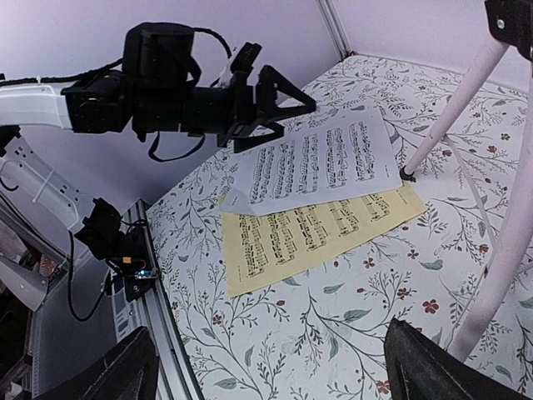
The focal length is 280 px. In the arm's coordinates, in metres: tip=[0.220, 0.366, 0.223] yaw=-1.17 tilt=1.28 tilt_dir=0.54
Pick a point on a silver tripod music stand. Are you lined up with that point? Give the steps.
Silver tripod music stand: pixel (496, 287)
Going straight down, the gripper lands at: (365, 389)
Offset right in the picture ≈ 0.093 m
Offset up in the picture ≈ 0.007 m
Picture right, in the arm's axes = (cos(yaw), sin(yaw)) = (cos(-1.17), sin(-1.17)) = (0.390, -0.921)
Picture up, in the arm's axes = (-sin(yaw), cos(yaw)) = (0.921, 0.390)
Move = offset right * picture right + offset up * picture up = 0.093 * (0.390, -0.921) + 0.007 * (0.921, 0.390) = (0.043, -0.083) m
New position = tip + move = (0.220, 0.366) + (0.043, -0.083) = (0.263, 0.283) m
Length of the move = sqrt(0.043^2 + (-0.083)^2) = 0.093 m
Lined up (within 0.02 m)? 0.093 >= 0.02, so no
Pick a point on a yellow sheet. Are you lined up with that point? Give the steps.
Yellow sheet: pixel (271, 247)
Going straight down, the gripper lands at: (365, 389)
Offset right in the picture ≈ -0.099 m
Offset up in the picture ≈ 0.213 m
Picture right, in the arm's axes = (cos(yaw), sin(yaw)) = (cos(-1.17), sin(-1.17)) = (0.390, -0.921)
Picture up, in the arm's axes = (-sin(yaw), cos(yaw)) = (0.921, 0.390)
Move = offset right * picture right + offset up * picture up = -0.099 * (0.390, -0.921) + 0.213 * (0.921, 0.390) = (0.158, 0.174) m
New position = tip + move = (0.220, 0.366) + (0.158, 0.174) = (0.378, 0.540) m
Length of the move = sqrt(0.158^2 + 0.174^2) = 0.235 m
Lined up (within 0.02 m)? 0.235 >= 0.02, so no
